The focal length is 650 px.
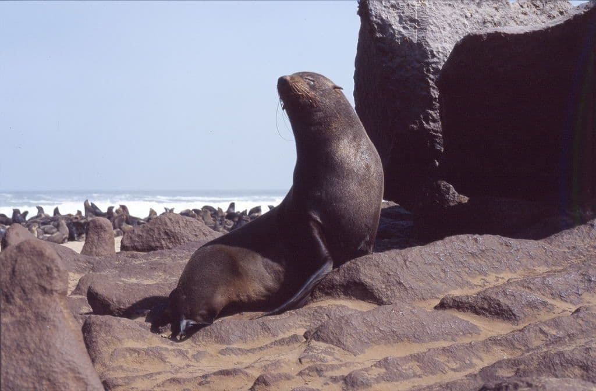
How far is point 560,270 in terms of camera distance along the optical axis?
4609 millimetres

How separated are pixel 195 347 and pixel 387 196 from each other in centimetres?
459

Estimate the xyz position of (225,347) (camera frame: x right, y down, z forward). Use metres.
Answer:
(-0.43, 0.90, 3.86)

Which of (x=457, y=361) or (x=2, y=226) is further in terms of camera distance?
(x=2, y=226)

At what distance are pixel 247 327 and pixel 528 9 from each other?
20.7 feet

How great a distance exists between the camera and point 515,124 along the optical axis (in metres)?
6.64

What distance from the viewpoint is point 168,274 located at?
6.09 metres

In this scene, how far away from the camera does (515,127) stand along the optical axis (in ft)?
21.8

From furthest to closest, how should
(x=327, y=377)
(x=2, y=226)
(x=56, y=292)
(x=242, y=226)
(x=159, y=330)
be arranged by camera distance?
(x=2, y=226) → (x=242, y=226) → (x=159, y=330) → (x=327, y=377) → (x=56, y=292)

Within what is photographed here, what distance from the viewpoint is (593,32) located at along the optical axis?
17.8 ft

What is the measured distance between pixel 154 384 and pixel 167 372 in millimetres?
158

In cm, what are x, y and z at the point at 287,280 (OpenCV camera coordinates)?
(-8, 67, 511)

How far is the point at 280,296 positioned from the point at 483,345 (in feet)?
6.50

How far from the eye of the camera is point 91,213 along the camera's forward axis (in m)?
20.4

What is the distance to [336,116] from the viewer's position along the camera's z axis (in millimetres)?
5582

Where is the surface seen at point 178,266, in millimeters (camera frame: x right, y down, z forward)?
(-1142, 684, 6270)

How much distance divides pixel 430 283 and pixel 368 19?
12.6 feet

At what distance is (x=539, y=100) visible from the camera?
631 cm

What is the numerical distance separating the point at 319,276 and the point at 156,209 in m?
32.1

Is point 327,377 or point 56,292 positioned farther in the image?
point 327,377

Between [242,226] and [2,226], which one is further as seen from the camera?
[2,226]

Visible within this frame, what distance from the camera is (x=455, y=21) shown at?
762 cm

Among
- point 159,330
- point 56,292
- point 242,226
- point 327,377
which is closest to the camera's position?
point 56,292
